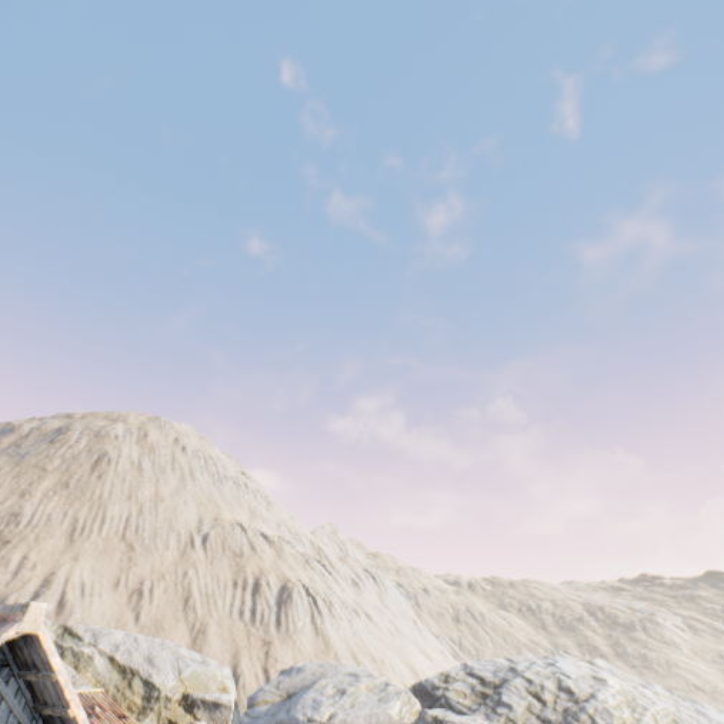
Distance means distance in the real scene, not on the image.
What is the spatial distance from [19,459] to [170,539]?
29.1m

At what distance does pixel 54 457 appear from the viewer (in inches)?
2619

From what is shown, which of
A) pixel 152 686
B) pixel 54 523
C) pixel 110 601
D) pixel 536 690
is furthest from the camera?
pixel 54 523

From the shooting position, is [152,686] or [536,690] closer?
[152,686]

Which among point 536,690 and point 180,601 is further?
point 180,601

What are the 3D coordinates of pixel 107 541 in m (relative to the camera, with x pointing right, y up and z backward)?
(-30.31, -21.49, -52.52)

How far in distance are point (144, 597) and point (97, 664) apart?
83.4 ft

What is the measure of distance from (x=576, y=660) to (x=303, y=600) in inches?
1193

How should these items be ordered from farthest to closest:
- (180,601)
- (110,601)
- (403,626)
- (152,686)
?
1. (403,626)
2. (180,601)
3. (110,601)
4. (152,686)

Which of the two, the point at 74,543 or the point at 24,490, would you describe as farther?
the point at 24,490

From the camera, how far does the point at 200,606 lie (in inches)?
1867

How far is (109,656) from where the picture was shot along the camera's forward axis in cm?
2422

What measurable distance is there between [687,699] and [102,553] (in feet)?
175

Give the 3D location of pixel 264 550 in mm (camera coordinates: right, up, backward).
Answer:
(-13722, -26211, -62733)

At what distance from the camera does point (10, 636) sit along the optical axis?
16.8 ft

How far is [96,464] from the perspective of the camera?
218ft

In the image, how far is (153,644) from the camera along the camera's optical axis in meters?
26.2

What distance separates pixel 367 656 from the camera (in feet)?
164

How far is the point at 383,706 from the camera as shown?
76.2 feet

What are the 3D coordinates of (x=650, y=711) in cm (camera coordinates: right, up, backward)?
(1483, -1828, -2524)

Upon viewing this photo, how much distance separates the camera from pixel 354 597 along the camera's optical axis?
66.4 m

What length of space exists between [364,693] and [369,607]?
1881 inches

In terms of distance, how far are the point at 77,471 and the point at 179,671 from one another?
49.9 meters
